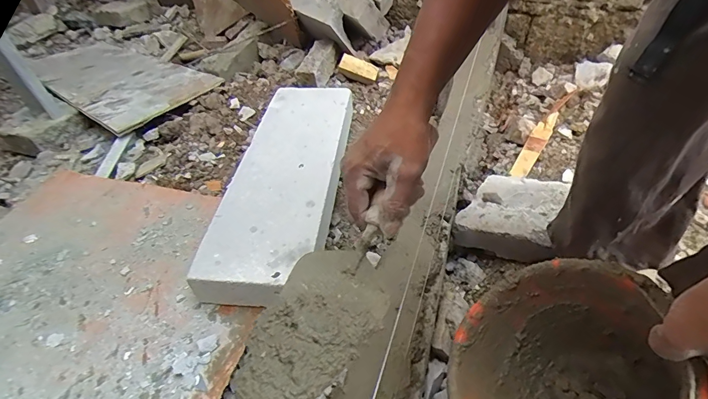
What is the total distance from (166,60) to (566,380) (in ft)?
4.947

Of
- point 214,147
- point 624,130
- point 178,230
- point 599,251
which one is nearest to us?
point 624,130

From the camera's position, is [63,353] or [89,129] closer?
[63,353]

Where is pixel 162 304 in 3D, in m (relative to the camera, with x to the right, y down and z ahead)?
(-0.330, 0.180, 0.678)

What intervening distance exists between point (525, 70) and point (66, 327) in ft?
4.553

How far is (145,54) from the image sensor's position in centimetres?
147.2

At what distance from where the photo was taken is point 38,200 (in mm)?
862

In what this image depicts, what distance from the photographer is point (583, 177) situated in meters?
0.515

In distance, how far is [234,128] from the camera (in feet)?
3.506

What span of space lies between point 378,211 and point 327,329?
0.118 metres

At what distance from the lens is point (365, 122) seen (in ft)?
3.637

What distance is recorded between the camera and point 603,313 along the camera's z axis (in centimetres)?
45.9

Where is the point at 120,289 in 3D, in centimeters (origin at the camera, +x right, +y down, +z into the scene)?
(-41.8, 16.0, 70.4)

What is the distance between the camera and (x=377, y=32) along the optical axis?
1288 mm

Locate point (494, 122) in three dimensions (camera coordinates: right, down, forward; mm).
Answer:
(434, -237, 1218)

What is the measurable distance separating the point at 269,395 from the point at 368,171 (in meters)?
0.195

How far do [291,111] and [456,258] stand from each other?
0.515 m

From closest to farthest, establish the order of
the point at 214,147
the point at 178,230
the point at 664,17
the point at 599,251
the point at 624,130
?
the point at 664,17 → the point at 624,130 → the point at 599,251 → the point at 178,230 → the point at 214,147

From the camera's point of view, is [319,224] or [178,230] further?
[178,230]

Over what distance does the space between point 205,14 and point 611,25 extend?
1424 millimetres

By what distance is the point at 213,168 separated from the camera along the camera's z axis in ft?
3.177

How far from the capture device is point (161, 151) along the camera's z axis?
105.3 centimetres
